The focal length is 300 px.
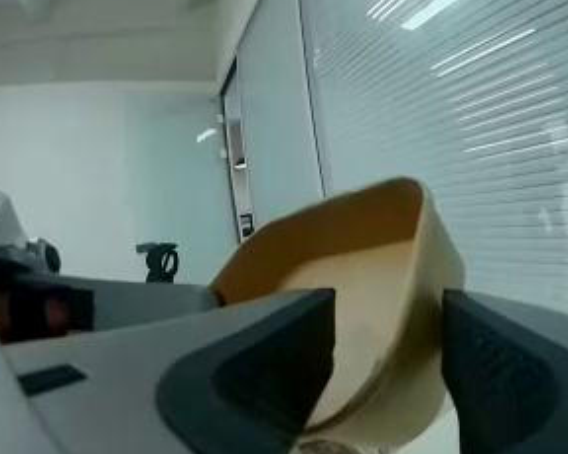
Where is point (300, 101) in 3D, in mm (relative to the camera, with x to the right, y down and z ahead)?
(44, -468, 1083)

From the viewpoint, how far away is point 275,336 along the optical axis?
0.082 meters

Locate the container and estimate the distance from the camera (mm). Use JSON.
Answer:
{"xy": [338, 265], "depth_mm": 166}

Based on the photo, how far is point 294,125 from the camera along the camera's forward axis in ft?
3.831

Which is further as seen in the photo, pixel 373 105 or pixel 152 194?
pixel 152 194

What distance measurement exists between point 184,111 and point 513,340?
3.033 meters

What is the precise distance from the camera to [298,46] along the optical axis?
1.037 m

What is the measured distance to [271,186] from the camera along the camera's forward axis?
156.5cm

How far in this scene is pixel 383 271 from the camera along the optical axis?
0.142 meters

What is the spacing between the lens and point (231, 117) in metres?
2.735

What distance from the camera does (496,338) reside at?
6.2 centimetres

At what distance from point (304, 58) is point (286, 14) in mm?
316

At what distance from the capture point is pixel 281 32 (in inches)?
46.72

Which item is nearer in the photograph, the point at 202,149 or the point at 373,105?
the point at 373,105

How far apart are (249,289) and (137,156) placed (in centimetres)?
282.0

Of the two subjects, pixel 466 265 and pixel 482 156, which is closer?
pixel 482 156

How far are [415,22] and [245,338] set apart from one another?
698mm

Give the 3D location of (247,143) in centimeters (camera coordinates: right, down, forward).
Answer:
(-24.5, -51.5, 190.4)
